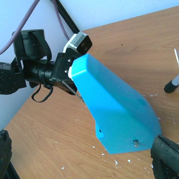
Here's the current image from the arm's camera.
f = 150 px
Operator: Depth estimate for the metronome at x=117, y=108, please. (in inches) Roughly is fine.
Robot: 8 inches.
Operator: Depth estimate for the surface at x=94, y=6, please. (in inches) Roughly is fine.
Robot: 27 inches.
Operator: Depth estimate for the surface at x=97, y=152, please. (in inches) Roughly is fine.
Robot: 13 inches.
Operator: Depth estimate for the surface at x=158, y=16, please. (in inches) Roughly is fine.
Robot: 20 inches.
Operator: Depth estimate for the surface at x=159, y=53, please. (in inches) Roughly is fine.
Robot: 16 inches.
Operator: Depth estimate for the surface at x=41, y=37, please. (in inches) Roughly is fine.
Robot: 12 inches.
